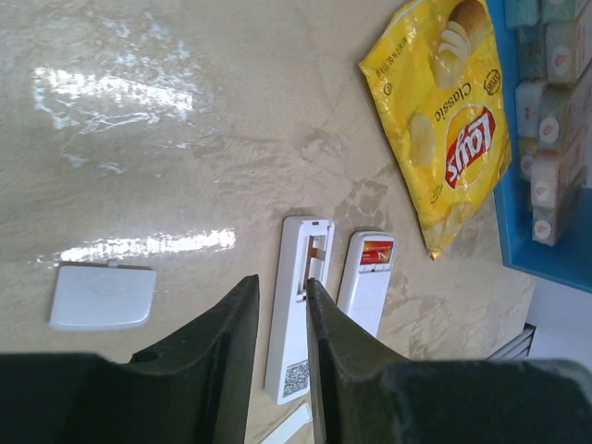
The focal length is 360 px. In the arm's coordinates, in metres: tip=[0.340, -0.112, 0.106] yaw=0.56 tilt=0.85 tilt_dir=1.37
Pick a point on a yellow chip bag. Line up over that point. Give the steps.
Yellow chip bag: at (432, 69)
Going straight down, the gripper lands at: (189, 232)
Gap right in the picture ≈ 0.225 m
Gap up in the picture ≈ 0.113 m
Picture right, in the arm's axes = (cos(yaw), sin(yaw)) = (cos(0.56), sin(0.56)) = (0.847, 0.531)
Picture up, in the arm's axes = (-sin(yaw), cos(yaw)) = (-0.531, 0.847)
Move = gap right * picture right + gap up * picture up = 0.225 * (0.847, 0.531) + 0.113 * (-0.531, 0.847) = (0.131, 0.215) m
Goal = tip + move = (0.340, -0.112) + (0.131, 0.215) = (0.471, 0.103) m
Distance to move = sqrt(0.131^2 + 0.215^2) = 0.252 m
Lined up before the move (within 0.02 m)? 0.252 >= 0.02, so no
